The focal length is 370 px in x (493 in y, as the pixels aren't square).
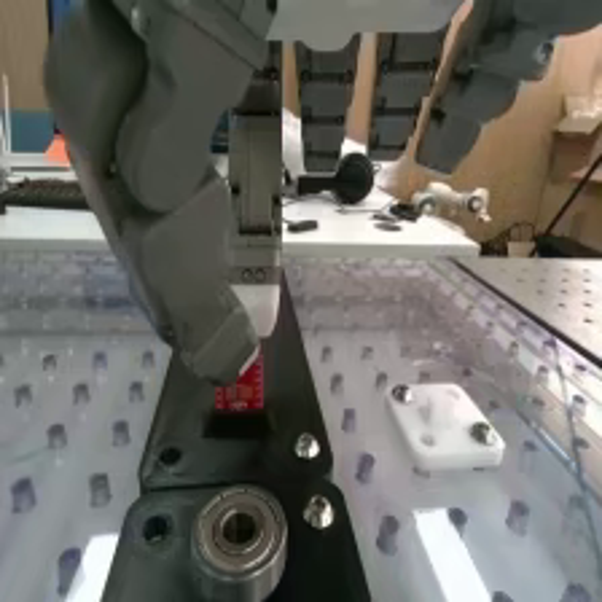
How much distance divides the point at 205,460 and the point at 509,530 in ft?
0.351

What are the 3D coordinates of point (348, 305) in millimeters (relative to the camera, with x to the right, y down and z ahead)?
(32, 3, 273)

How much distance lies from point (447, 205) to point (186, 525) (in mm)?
2656

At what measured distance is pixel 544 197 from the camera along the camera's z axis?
2.880 metres

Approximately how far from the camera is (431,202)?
245.5cm

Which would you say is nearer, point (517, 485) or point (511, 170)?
point (517, 485)

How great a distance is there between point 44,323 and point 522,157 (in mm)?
3242

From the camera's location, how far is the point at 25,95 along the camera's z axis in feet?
7.281

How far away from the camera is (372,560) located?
0.375ft

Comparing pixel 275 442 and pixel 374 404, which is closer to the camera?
pixel 275 442

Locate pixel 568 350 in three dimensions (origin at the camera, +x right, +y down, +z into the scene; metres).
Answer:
(0.169, 0.025, 0.234)

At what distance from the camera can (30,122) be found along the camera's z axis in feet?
6.960

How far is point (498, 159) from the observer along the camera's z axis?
2749 mm

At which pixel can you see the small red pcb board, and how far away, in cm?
[243,393], 14.7 cm

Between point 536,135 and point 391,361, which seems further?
point 536,135

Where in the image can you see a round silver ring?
[240, 538]

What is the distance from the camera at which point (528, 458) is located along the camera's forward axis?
154 millimetres

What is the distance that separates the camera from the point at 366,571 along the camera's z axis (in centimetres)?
11.1

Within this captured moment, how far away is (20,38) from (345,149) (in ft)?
7.408

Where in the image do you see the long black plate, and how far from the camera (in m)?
(184, 436), 0.140 m
